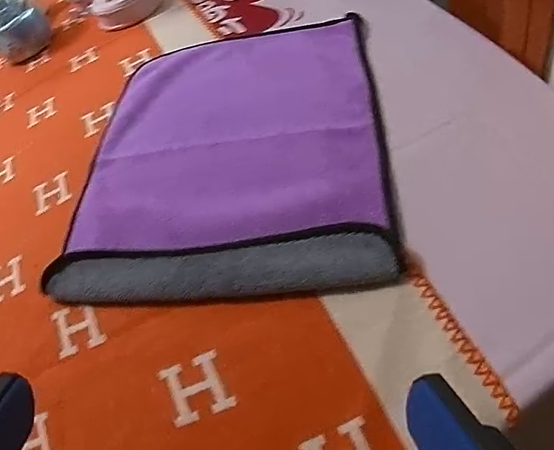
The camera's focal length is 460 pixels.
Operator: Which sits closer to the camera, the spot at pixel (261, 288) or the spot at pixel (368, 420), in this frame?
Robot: the spot at pixel (368, 420)
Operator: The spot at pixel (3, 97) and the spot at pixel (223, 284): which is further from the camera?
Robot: the spot at pixel (3, 97)
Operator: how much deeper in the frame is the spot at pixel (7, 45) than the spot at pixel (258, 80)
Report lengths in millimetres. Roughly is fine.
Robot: 151mm
